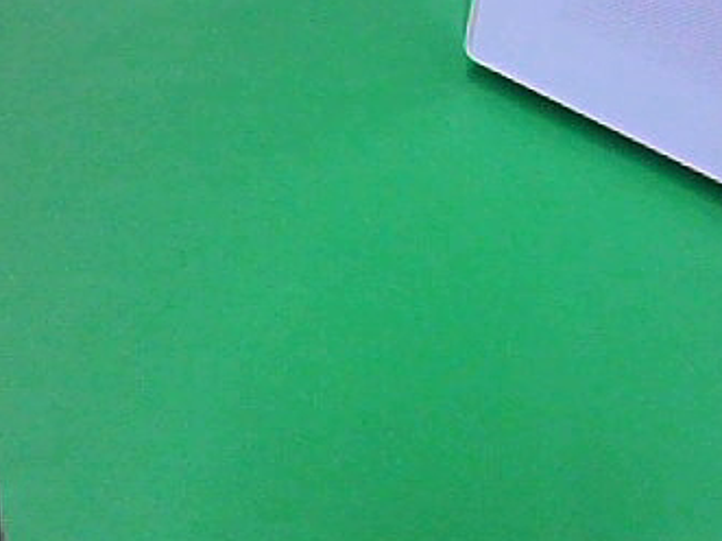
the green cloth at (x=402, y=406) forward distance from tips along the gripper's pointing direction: 263 millimetres.
